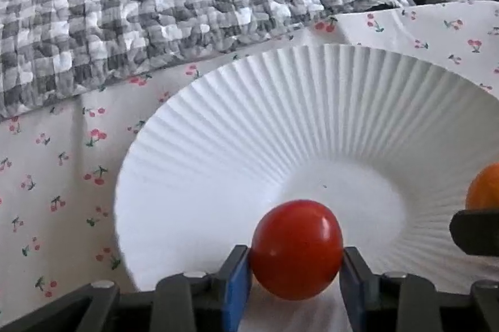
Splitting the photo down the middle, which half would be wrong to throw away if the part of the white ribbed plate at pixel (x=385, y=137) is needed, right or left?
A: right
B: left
A
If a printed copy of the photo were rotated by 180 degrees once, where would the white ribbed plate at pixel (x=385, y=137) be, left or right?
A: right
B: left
B
